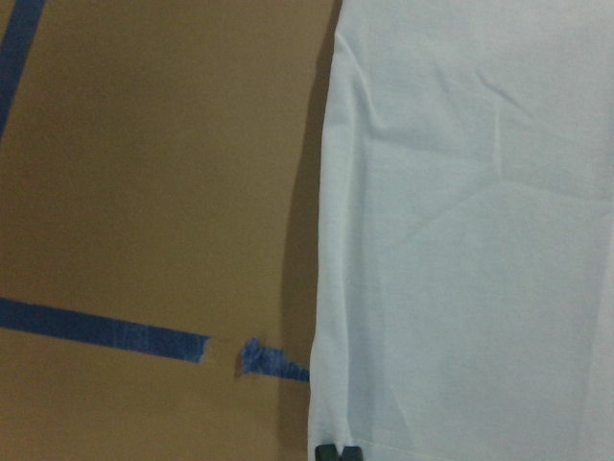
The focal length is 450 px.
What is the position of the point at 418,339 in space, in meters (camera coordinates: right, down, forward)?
(0.048, 0.045, 0.191)

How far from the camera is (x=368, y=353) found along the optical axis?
0.609 ft

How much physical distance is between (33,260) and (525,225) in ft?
0.676

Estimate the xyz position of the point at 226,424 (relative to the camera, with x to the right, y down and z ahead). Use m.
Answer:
(-0.031, 0.074, 0.173)

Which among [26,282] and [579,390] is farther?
[579,390]

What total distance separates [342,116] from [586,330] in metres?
0.148

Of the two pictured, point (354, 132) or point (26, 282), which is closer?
point (26, 282)

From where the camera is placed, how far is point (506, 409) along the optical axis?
7.63 inches

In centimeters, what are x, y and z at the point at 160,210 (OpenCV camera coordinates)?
(-5.8, -0.9, 17.6)

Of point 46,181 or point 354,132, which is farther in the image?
point 354,132

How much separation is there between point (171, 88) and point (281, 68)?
47 millimetres

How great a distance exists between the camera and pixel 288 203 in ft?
0.604

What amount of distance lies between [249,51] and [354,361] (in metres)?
0.137

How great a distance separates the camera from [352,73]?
195mm

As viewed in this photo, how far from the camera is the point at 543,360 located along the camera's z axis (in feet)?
0.651

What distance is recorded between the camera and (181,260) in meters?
0.175

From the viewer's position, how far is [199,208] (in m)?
0.178

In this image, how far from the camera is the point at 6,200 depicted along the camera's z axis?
0.167m

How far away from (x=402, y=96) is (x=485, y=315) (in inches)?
4.09

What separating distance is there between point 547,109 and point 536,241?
0.064 meters

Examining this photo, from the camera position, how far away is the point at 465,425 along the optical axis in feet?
0.626
